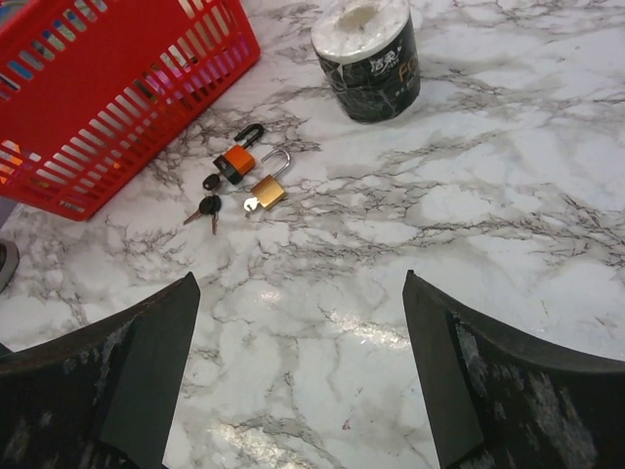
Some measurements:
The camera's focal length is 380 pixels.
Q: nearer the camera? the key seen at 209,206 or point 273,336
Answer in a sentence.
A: Point 273,336 is closer to the camera.
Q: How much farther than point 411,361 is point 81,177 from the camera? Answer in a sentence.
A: That's about 7.4 in.
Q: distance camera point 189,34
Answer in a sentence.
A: The depth is 19.2 in.
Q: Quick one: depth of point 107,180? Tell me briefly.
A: About 21.7 in.
